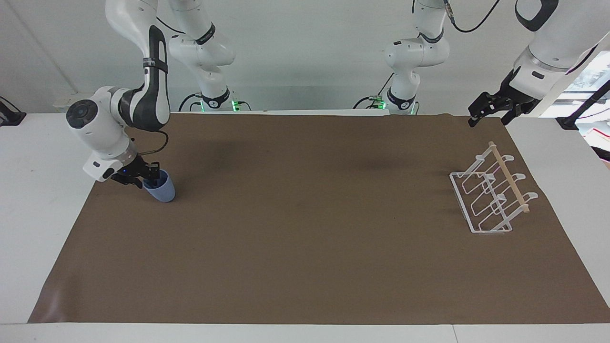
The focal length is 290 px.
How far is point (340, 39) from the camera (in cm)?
163.2
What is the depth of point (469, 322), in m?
0.790
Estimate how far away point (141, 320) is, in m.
0.779
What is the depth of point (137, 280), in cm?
84.0
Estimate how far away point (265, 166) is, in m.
1.085
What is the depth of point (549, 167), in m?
1.109
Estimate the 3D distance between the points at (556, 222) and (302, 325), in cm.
90.1
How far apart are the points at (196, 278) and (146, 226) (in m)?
0.251
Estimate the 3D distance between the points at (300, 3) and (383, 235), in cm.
121.0
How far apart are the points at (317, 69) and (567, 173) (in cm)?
130.5
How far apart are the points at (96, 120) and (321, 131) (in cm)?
76.2
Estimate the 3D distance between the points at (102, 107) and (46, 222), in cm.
55.2
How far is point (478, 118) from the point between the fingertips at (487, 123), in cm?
6.8
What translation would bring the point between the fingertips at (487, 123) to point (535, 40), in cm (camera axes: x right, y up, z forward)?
-2.8, 12.8, -19.3
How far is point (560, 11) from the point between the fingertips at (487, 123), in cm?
29.3
